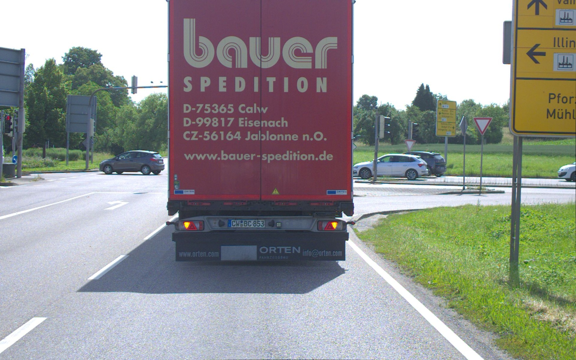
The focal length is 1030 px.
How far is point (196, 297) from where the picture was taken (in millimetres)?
11135

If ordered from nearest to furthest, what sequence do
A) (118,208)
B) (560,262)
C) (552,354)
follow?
(552,354), (560,262), (118,208)

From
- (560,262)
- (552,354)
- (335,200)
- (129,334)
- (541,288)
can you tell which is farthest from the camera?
(560,262)

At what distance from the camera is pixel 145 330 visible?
902cm

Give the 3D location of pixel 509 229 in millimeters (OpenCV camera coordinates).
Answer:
(5132, 1201, 23636)

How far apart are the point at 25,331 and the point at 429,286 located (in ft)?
17.4

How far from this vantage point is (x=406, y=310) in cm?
1040

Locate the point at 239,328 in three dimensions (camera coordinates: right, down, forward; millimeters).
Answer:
(-417, 1352, 9167)

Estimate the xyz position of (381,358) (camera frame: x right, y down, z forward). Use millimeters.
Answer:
(738, 1399, 7970)

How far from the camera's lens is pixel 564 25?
1460cm

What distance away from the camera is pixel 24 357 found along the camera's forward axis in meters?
7.76

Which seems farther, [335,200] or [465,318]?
[335,200]

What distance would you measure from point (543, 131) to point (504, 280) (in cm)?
265

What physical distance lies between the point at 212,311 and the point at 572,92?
6.98m

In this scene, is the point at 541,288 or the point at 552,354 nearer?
the point at 552,354

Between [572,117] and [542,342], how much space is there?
6.99m

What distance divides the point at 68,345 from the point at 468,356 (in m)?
3.21

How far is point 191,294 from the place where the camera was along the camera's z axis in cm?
1153

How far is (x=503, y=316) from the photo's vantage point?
969cm

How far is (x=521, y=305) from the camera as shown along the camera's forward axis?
10.4 metres

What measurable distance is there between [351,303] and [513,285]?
2881 millimetres

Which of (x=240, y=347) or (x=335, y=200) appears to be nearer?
(x=240, y=347)

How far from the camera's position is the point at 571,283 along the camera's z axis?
1507 centimetres
